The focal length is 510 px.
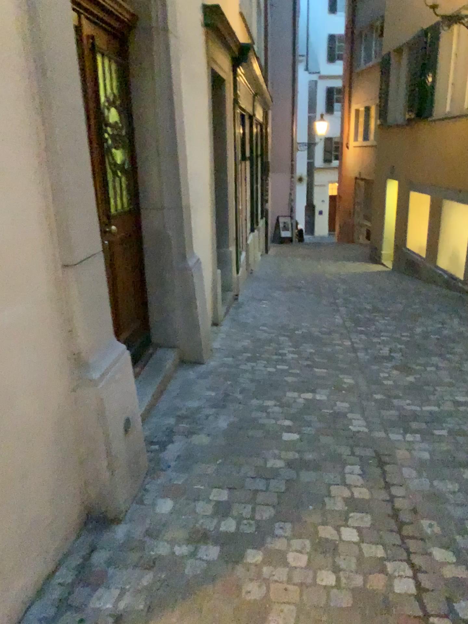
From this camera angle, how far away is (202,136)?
4562 millimetres

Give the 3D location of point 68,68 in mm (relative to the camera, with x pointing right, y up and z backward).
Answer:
(-596, 858, -1855)

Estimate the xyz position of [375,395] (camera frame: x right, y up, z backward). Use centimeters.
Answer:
(101, -64, -363)

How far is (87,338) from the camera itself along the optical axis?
2.10 metres

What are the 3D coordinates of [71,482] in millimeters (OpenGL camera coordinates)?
(-635, -695, -2006)

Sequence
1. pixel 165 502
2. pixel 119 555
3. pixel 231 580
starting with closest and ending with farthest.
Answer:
1. pixel 231 580
2. pixel 119 555
3. pixel 165 502

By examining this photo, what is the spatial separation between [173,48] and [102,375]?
8.38 ft

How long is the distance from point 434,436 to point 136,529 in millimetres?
1799

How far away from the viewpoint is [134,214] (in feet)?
12.3

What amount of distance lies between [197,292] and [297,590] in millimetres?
2648

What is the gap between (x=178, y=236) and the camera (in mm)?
3867

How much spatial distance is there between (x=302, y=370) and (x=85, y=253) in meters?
2.44

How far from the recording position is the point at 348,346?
189 inches

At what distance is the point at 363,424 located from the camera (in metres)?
3.14

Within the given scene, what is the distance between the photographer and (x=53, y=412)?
1.87 meters

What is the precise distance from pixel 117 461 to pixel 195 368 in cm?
183

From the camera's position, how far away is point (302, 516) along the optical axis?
2.21 metres

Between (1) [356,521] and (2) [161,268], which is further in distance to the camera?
(2) [161,268]

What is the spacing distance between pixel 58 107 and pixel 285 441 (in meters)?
2.03

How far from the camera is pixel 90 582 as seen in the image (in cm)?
181

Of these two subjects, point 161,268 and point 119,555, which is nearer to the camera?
point 119,555

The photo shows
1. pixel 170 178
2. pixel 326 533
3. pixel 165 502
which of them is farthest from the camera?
pixel 170 178

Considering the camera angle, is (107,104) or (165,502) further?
(107,104)
